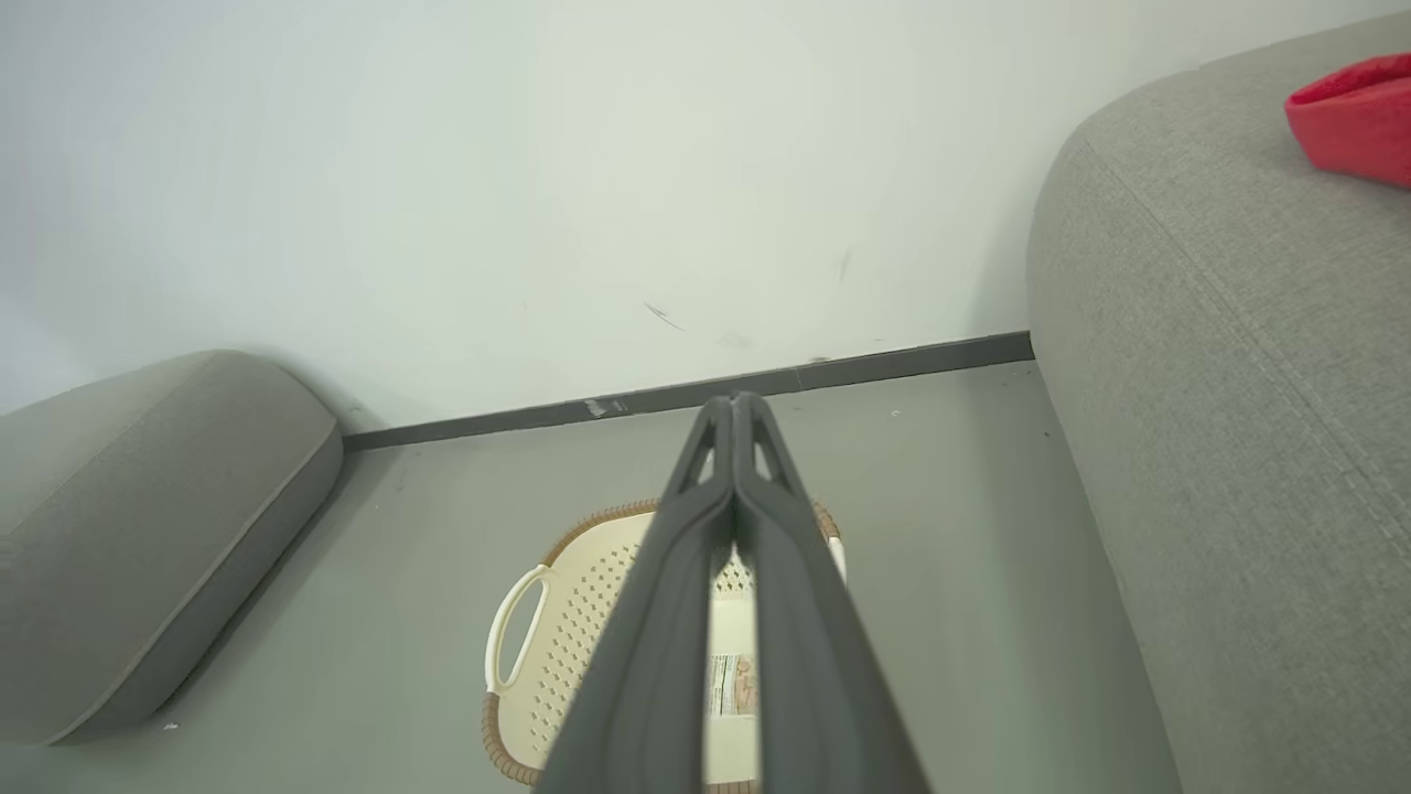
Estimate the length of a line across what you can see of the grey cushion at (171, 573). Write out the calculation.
Actual size ≈ 50.3 cm
Edge pixels: (171, 360), (171, 695)
Apparent size = 695 - 360 = 335 px
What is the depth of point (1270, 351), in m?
0.209
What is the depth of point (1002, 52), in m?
0.442
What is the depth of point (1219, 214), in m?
0.255
